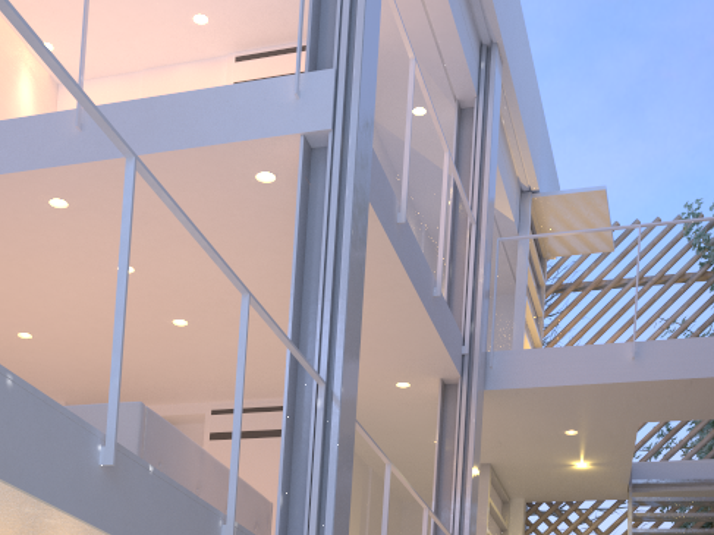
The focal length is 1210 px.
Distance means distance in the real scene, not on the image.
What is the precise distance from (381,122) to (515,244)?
1.30 meters

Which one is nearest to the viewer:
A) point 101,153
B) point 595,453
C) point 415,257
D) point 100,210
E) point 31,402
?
point 31,402

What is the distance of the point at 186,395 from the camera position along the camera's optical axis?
18.1ft

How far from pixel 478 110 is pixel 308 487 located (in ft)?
9.10

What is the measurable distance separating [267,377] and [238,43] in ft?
4.12

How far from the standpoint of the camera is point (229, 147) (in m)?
3.66

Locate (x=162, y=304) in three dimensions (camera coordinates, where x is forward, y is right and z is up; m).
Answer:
(4.63, -0.71, -0.12)

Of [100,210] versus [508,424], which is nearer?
[100,210]

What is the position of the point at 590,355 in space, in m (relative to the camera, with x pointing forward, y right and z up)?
(5.25, 0.95, -0.35)

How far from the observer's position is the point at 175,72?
5503mm

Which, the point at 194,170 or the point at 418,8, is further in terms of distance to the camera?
the point at 418,8

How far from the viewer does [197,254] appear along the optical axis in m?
4.25

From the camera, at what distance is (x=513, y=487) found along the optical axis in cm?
666

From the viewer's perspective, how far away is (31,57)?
5474 mm

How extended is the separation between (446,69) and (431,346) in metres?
1.21

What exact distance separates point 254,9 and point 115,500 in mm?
3345

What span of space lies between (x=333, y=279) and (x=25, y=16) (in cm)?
243

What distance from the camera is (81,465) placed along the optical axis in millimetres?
2006

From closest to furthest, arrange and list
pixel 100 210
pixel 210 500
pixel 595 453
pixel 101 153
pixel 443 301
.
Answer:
pixel 210 500, pixel 101 153, pixel 100 210, pixel 443 301, pixel 595 453

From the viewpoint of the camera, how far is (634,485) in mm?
6612

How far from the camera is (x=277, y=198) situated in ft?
12.8

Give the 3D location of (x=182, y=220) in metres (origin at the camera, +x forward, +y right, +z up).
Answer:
(2.48, -0.33, 0.08)

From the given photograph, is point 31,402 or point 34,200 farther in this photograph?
point 34,200
